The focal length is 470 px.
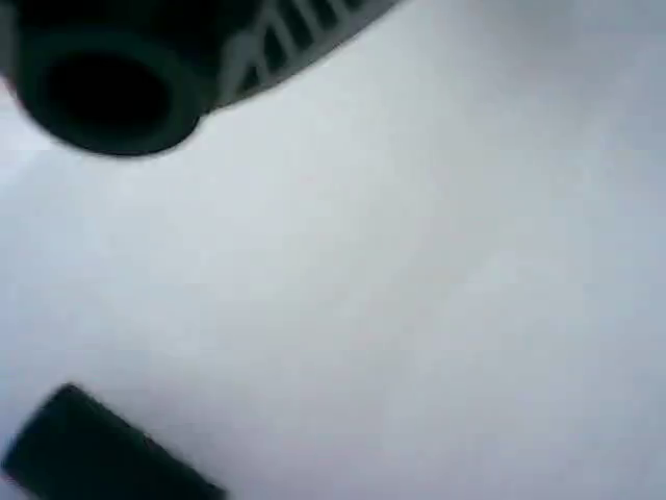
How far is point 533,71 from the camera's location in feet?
0.677

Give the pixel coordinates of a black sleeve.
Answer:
(105, 94)

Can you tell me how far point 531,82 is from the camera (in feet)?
0.681

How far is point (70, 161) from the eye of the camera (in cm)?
21.1

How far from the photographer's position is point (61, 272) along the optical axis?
0.223 meters

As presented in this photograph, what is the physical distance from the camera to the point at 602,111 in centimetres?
21.2

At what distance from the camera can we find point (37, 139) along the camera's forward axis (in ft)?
0.684

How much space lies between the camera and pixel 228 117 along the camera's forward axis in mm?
208
